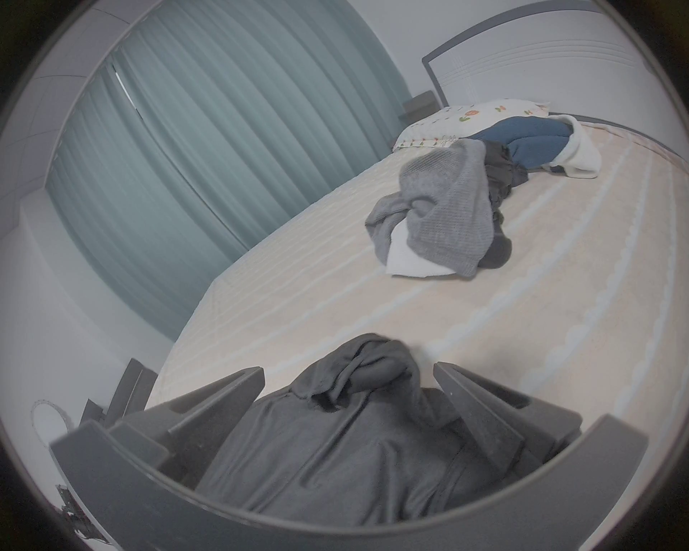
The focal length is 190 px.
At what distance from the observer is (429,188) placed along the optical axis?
0.643 ft

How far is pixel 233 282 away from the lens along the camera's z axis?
771mm

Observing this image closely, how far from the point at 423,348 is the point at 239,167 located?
142.8cm

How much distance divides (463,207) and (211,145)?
149.6cm

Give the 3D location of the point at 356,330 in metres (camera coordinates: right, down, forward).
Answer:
(0.016, 0.069, 0.227)

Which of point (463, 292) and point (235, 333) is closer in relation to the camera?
point (463, 292)

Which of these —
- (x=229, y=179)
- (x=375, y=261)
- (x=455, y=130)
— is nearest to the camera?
(x=375, y=261)

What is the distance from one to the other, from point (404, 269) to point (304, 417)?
8.20 inches

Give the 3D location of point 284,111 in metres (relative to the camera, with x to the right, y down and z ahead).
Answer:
(-0.384, -1.065, 0.925)

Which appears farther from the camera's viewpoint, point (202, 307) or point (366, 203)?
point (202, 307)

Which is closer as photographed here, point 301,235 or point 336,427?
point 336,427

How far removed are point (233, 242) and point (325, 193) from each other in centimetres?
79.7

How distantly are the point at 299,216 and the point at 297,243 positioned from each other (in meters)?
0.41

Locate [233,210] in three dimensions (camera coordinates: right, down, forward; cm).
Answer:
(-79.7, -47.0, 118.4)

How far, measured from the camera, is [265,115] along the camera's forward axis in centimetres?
91.4

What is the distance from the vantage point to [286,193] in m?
1.21

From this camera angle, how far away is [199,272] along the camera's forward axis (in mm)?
1352

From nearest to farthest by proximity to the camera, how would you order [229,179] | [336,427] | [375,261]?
[336,427] < [375,261] < [229,179]

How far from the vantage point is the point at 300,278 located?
1.363ft

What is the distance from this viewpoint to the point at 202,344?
482mm

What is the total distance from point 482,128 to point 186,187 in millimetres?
1677

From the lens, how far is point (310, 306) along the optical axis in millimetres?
318

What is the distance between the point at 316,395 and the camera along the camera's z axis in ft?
0.53
